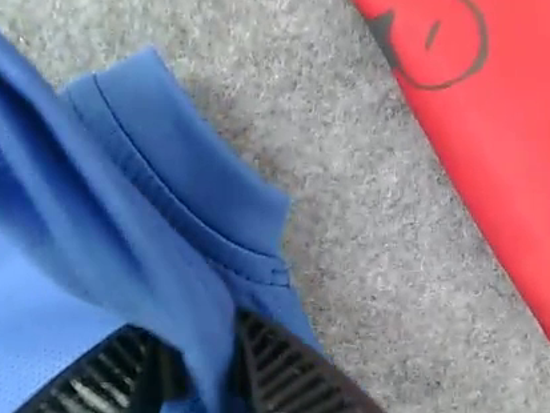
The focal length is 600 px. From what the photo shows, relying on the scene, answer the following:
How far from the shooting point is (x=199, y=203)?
5.73 inches

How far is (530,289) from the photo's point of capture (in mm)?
168

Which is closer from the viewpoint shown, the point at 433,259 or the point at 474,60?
the point at 474,60

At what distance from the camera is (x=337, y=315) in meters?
0.177

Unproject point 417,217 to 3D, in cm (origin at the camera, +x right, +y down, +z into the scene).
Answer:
(4.1, 0.3, 17.9)

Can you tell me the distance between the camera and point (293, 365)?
105 millimetres

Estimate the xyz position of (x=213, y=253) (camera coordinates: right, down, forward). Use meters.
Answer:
(-0.015, 0.012, 0.147)

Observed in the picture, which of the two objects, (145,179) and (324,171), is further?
(324,171)

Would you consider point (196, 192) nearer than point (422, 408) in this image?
Yes

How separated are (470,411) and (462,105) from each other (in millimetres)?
90

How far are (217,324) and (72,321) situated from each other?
0.156 ft

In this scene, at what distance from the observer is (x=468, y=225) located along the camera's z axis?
0.594 feet

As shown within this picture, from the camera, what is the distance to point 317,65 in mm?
172

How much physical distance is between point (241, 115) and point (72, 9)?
0.053m

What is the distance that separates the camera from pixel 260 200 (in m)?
0.151

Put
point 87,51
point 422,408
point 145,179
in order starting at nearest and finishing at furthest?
point 145,179 < point 87,51 < point 422,408

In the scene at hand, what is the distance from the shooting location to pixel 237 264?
0.491 ft

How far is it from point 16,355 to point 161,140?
0.064 m

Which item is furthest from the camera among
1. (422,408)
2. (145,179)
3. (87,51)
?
(422,408)

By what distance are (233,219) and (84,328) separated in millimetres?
45

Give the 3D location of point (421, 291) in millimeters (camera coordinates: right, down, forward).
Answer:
(42, 25, 180)

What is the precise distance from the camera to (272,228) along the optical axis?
15.3 cm

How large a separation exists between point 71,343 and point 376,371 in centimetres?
8.8
